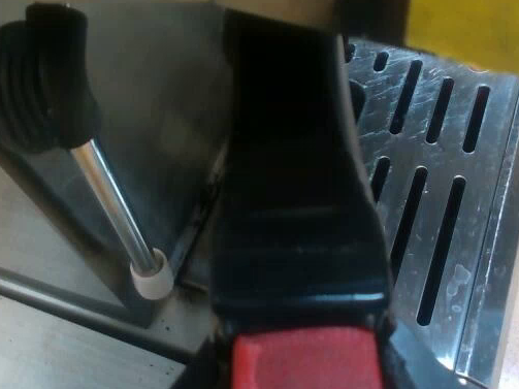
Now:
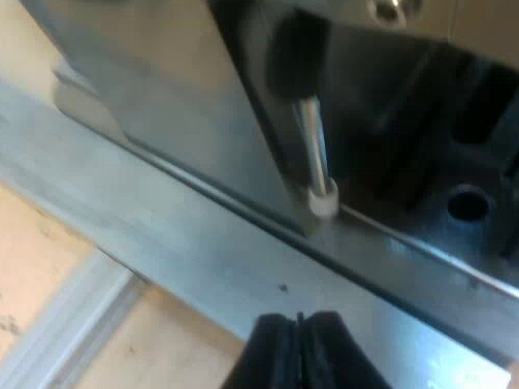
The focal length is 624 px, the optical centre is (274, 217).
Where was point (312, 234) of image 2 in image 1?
[152, 323]
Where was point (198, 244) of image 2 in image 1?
[5, 364]
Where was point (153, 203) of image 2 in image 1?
out of view
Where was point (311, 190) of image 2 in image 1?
[132, 268]
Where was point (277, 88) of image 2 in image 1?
[23, 134]
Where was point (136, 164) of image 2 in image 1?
out of view
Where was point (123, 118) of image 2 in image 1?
out of view
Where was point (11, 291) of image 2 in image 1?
out of view
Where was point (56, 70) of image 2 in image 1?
out of view
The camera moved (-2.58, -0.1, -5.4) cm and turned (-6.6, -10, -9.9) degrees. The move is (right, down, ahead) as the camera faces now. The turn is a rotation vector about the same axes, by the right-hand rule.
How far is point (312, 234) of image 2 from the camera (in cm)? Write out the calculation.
In image 1: (152, 323)
Lens distortion: small
Corrected for the turn = (152, 323) rotated by (6.6, 10, 9.9) degrees = (253, 236)
Disparity in x = 253 - 312 = -59 px
Pixels from centre = 253 - 274 = -21 px
Depth = (focal length * move right - pixels from centre * move ahead) / disparity = (624 * (-2.58) - (-21) * (-5.4)) / (-59) = (-1609.92 - 113.4) / (-59) = -1723.32 / (-59) = 29.2 cm
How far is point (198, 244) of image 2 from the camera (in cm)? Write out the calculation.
In image 1: (5, 364)
Lens distortion: small
Corrected for the turn = (5, 364) rotated by (6.6, 10, 9.9) degrees = (116, 248)
Disparity in x = 116 - 198 = -82 px
Pixels from centre = 116 - 274 = -158 px
Depth = (focal length * move right - pixels from centre * move ahead) / disparity = (624 * (-2.58) - (-158) * (-5.4)) / (-82) = (-1609.92 - 853.2) / (-82) = -2463.12 / (-82) = 30.0 cm
